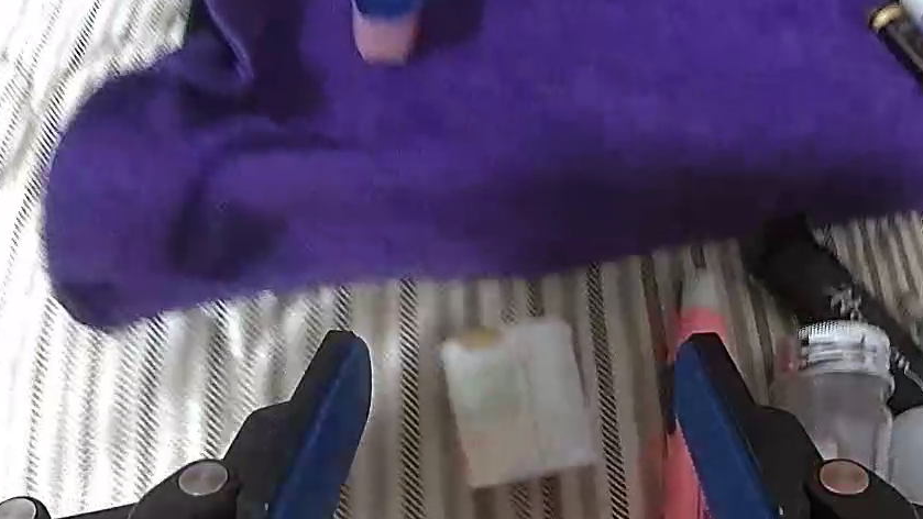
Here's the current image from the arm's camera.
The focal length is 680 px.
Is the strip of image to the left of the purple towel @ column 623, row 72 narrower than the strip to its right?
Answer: no
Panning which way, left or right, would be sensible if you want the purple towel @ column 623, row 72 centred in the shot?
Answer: right
